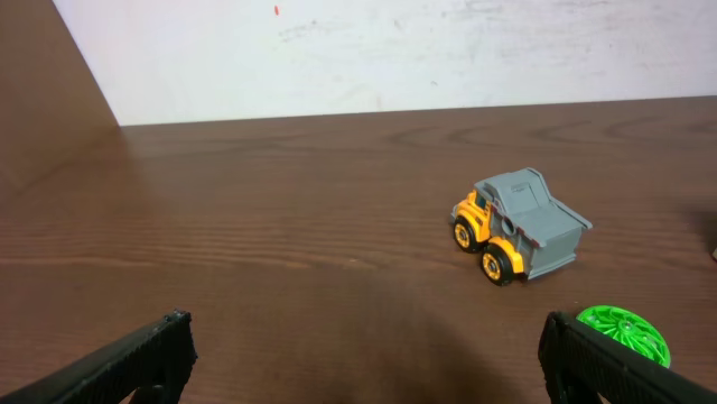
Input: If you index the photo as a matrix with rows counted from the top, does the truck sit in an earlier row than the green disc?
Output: yes
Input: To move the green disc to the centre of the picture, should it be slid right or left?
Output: left
